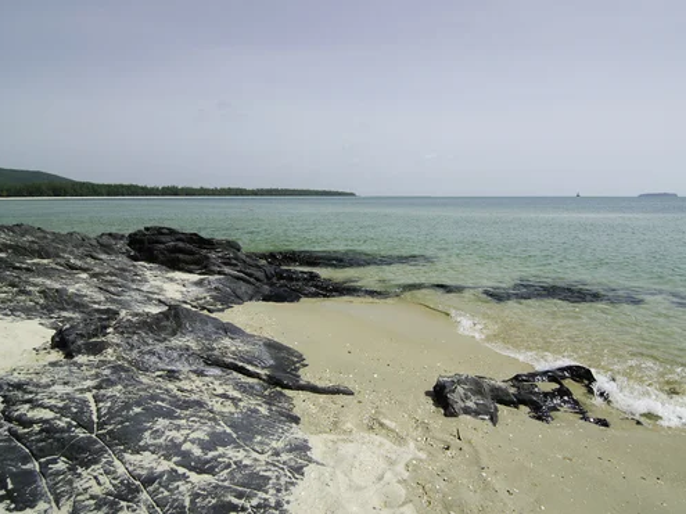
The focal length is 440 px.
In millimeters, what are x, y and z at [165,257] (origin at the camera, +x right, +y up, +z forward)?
(-7324, -9, 18822)

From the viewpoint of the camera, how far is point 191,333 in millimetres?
9088

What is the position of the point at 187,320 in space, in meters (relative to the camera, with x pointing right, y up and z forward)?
(-3.22, -1.33, 9.42)

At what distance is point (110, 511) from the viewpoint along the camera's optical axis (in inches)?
168

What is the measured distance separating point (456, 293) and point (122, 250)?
47.7 feet

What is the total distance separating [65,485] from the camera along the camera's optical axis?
4.47 m

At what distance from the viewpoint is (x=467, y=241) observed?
35.0 meters

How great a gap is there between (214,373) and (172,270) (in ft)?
35.7

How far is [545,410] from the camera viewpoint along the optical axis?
7439 mm

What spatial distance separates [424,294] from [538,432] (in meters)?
10.3

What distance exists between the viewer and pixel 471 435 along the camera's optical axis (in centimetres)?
650

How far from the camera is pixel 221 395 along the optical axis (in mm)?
6735

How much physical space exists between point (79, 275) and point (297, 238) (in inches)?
970

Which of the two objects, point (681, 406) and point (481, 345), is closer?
point (681, 406)

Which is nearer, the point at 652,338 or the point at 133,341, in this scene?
the point at 133,341

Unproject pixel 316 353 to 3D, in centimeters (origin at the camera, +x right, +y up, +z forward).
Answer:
(-56, -211, 964)

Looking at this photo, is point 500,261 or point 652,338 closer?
point 652,338

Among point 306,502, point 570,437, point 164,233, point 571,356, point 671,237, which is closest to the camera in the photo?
point 306,502

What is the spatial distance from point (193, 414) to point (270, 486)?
1646 mm

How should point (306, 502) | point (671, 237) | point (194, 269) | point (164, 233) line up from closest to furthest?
point (306, 502) < point (194, 269) < point (164, 233) < point (671, 237)

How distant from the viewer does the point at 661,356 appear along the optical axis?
10142 mm

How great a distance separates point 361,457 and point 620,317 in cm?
1149

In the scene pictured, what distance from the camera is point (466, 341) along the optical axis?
11.5 m
